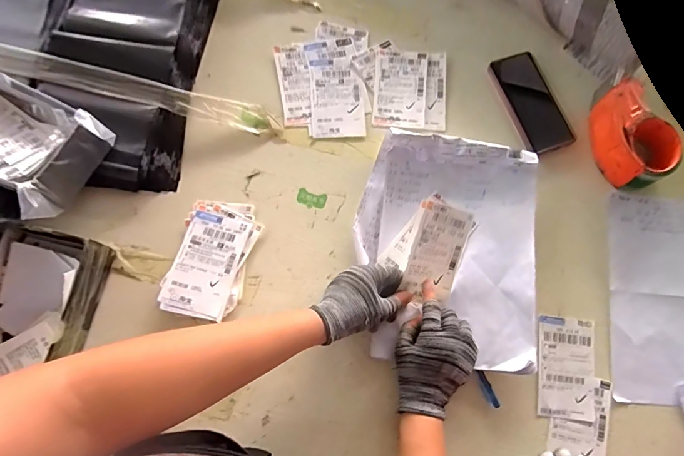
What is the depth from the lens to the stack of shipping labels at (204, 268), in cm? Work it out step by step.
Edge pixels: (230, 202), (191, 317)
True span parallel to the image plane ≈ 15.6 cm
Span in pixels = sqrt((230 - 191)^2 + (317 - 202)^2) = 121 px
Focal length ≈ 370 px
Distance from the camera = focal length * true span / span in pixels = 370 * 15.6 / 121 = 47.7 cm
